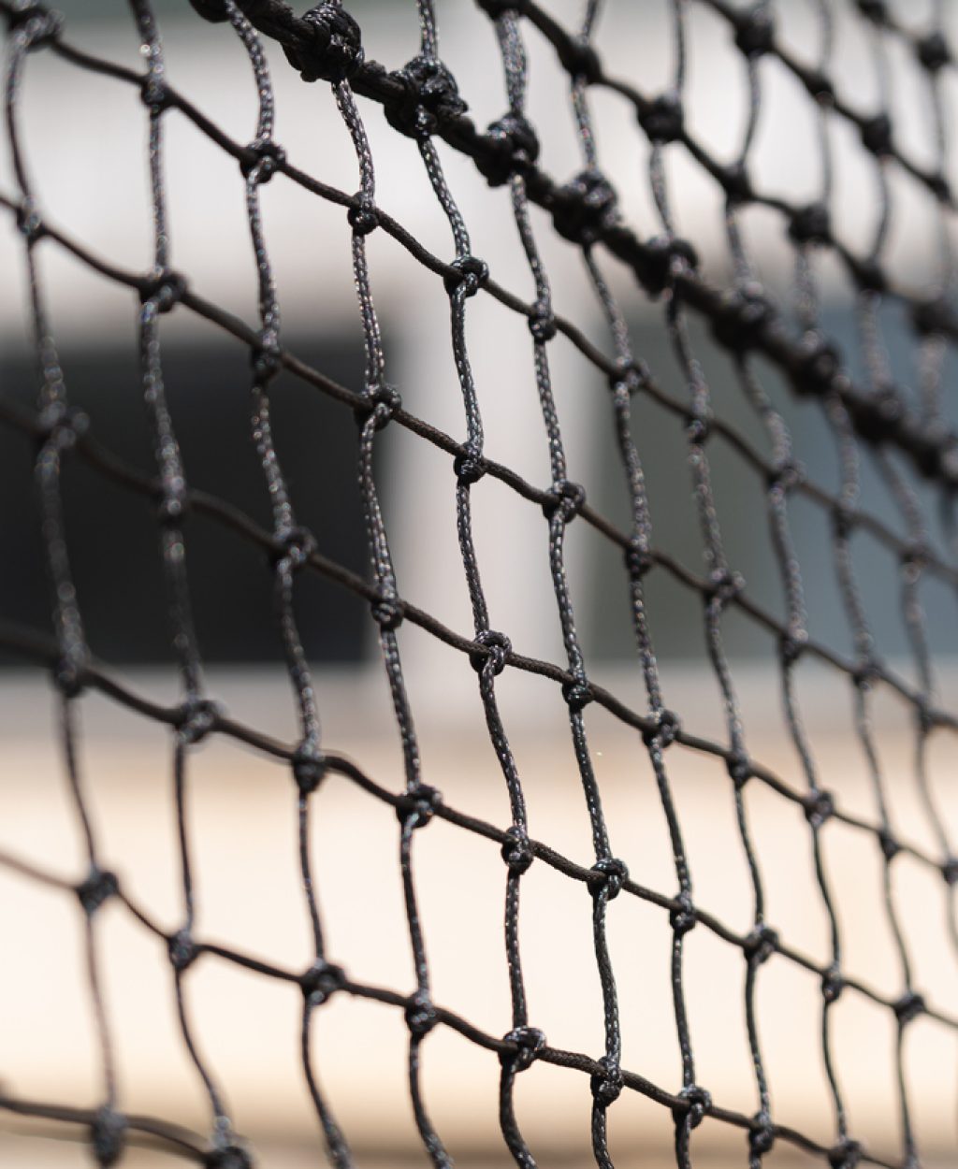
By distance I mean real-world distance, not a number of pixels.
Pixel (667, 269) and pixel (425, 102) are 8.4 cm apart.
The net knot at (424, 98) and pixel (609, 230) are 6.3 cm apart.
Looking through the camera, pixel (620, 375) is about 46.8 cm away.
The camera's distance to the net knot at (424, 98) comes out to 42.9 cm.
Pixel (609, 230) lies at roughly 47.7 cm from the camera.
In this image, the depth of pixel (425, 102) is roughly 42.9 cm.
